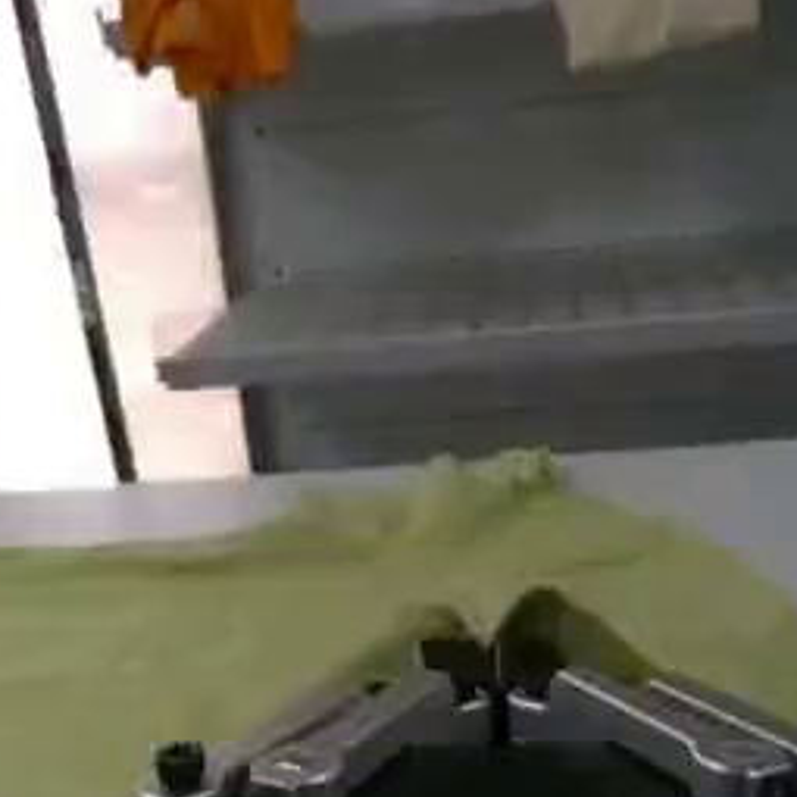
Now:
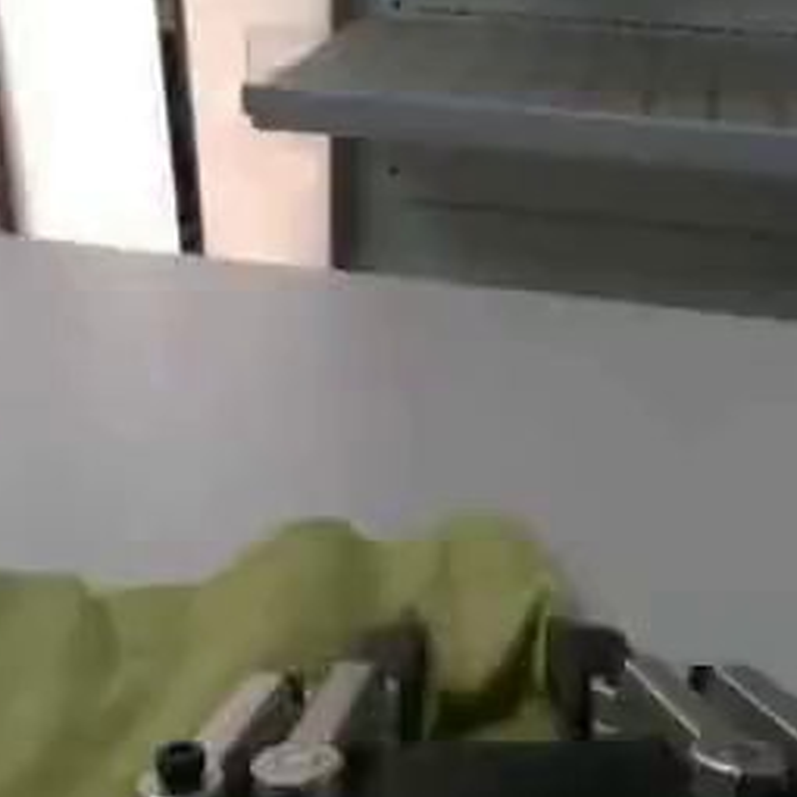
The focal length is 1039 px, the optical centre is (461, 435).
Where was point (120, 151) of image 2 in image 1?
[65, 428]
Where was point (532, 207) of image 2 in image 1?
[417, 416]
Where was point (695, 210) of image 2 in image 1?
[550, 396]
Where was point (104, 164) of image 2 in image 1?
[52, 440]
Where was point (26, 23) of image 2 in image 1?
out of view
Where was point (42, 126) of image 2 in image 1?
out of view
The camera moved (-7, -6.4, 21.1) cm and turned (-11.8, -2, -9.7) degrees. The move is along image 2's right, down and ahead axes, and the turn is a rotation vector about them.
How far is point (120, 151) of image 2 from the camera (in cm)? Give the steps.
Match in image 1: (65, 428)
Lens distortion: small
Without the rotation = (65, 428) rotated by (11.8, 2, 9.7) degrees = (120, 147)
Shift in y = 147 - 151 = -4 px, too small to triangulate
Estimated depth ≈ 170.1 cm
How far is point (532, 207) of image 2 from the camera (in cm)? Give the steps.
Match in image 1: (417, 416)
Lens distortion: small
Without the rotation = (417, 416) rotated by (11.8, 2, 9.7) degrees = (475, 195)
Shift in x = 475 - 532 = -57 px
Pixels from centre = 475 - 461 = 14 px
Depth = (focal length · move right - pixels from centre · move ahead) / shift = (1039 · (-7) - 14 · 21.1) / (-57) = (-7273 - 295.4) / (-57) = -7568.4 / (-57) = 132.8 cm
